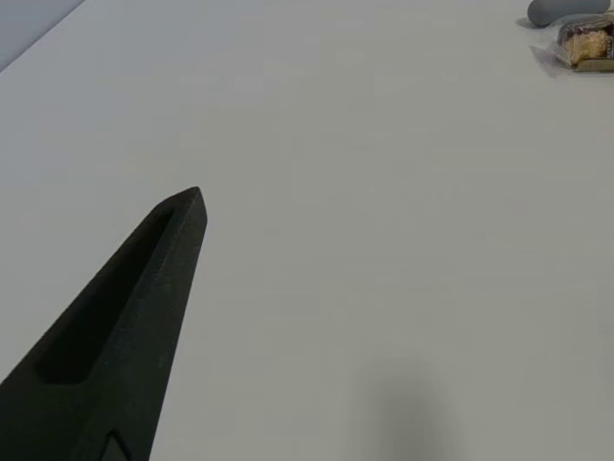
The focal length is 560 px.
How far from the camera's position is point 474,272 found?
25.0cm

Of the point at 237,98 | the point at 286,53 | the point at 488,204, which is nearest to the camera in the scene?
the point at 488,204

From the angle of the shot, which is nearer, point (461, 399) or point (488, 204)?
point (461, 399)

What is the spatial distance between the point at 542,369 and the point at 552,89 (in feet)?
0.786

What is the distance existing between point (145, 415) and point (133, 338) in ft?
0.041

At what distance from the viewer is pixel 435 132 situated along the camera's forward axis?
34.3cm

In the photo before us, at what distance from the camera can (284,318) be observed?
24.2 cm

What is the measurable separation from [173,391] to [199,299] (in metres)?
0.046

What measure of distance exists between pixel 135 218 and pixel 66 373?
226 mm

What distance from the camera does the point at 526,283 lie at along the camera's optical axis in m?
0.241

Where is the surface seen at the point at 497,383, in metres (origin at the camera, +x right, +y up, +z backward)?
(0.073, -0.058, -0.206)

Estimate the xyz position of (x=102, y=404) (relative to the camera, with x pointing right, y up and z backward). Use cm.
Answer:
(-2.6, -2.2, -7.6)

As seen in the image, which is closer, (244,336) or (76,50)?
(244,336)

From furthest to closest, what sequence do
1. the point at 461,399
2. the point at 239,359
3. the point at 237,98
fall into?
the point at 237,98 > the point at 239,359 > the point at 461,399

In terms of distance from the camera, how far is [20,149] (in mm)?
362

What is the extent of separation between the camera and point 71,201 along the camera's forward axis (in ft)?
1.046

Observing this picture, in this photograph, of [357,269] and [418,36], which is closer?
[357,269]

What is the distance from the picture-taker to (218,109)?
0.384m

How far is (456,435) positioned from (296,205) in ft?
0.487

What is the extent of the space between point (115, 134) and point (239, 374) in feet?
0.680

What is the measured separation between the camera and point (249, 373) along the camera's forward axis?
223 mm

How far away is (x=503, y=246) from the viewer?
0.857ft

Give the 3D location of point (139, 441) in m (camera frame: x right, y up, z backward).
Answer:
(-0.024, -0.031, -0.086)
